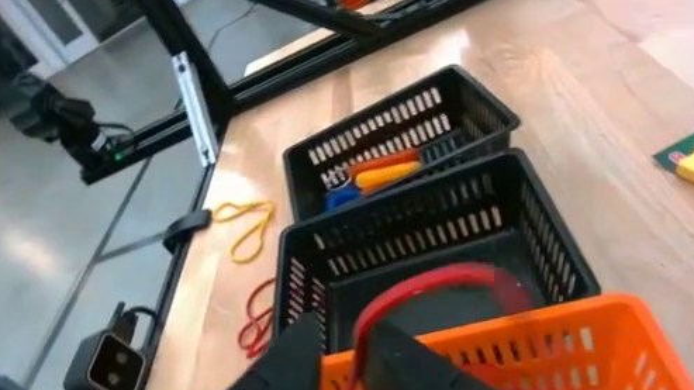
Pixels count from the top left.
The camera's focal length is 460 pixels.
Seen from the camera, does the black tray at (442, 116) have to move closer or farther to get over to the orange tray at (587, 347)? Closer
which direction does the orange tray at (587, 347) have to move sideways to be centered in the pic? Left
Which side of the black tray at (442, 116) are the jaws on in the picture, left or right? Left
To place the orange tray at (587, 347) at the black tray at (442, 116), would a person move it down or up in the picture? Up
